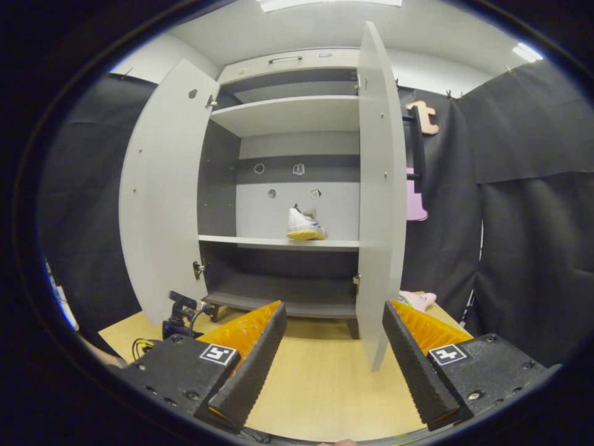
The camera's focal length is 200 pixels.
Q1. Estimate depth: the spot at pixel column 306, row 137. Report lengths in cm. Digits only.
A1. 72.4

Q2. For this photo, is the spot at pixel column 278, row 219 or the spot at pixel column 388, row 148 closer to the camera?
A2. spot at pixel column 388, row 148

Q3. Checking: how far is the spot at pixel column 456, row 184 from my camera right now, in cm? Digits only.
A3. 75.3

